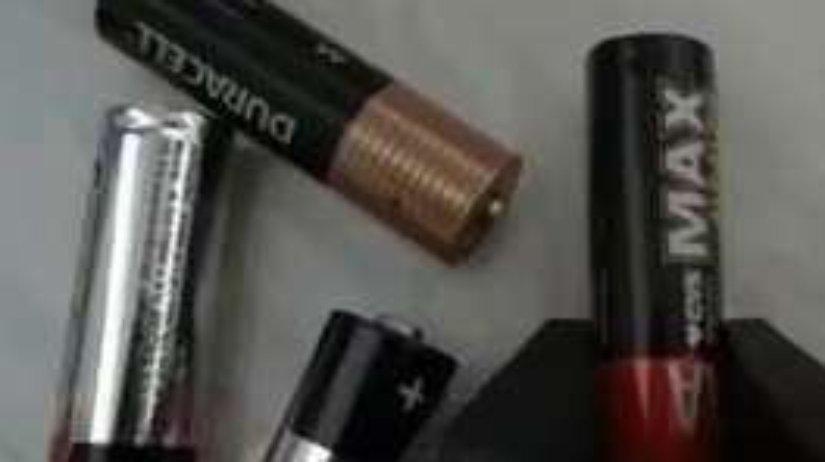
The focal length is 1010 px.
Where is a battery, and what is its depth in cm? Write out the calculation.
Location: (373, 138)
Edges: (271, 147), (336, 44)
Apparent size = √((336 - 271)² + (147 - 44)²) = 122 px
Actual size ≈ 1.3 cm
Depth = focal length · actual size / apparent size = 1010 · 1.3 / 122 = 10.8 cm
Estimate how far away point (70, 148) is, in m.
0.114
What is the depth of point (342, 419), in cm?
9.8
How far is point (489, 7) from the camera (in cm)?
11.7
